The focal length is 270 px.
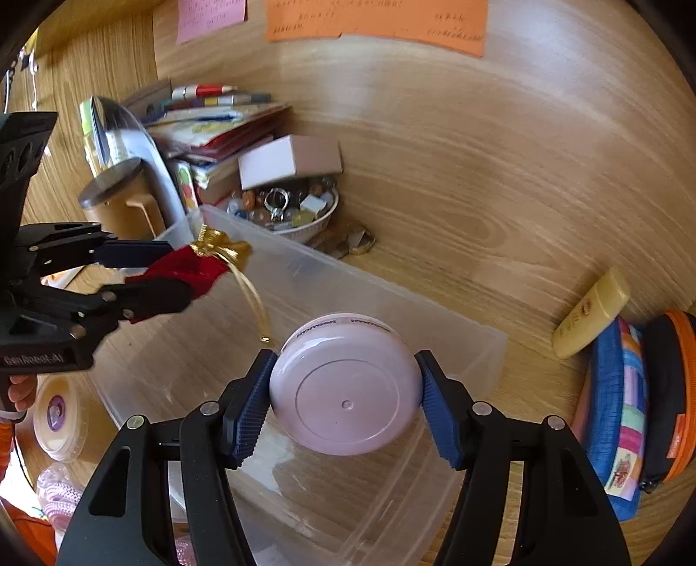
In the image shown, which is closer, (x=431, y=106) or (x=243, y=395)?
(x=243, y=395)

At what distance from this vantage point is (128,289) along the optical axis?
0.323 ft

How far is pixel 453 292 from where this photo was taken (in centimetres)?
25.3

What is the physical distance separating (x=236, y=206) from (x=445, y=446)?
25.1cm

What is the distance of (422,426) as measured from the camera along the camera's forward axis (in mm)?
167

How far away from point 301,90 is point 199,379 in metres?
0.281

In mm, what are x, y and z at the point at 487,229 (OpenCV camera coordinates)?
(132, -55, 218)

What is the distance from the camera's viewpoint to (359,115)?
0.208m

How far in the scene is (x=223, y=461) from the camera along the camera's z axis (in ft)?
0.198

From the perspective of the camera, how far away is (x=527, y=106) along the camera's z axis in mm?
129

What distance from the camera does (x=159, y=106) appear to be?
0.251 meters

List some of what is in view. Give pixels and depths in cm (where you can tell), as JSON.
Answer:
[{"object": "orange note", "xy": [373, 18]}, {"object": "pink round case", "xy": [346, 394], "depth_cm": 9.3}]

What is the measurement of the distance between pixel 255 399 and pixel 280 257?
0.123 metres

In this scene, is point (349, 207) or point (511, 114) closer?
point (511, 114)

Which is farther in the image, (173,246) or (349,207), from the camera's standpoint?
(349,207)

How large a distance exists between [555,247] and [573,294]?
6.1cm

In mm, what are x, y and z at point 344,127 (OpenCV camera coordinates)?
(1, -154, 223)

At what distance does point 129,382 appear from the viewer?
0.171 m
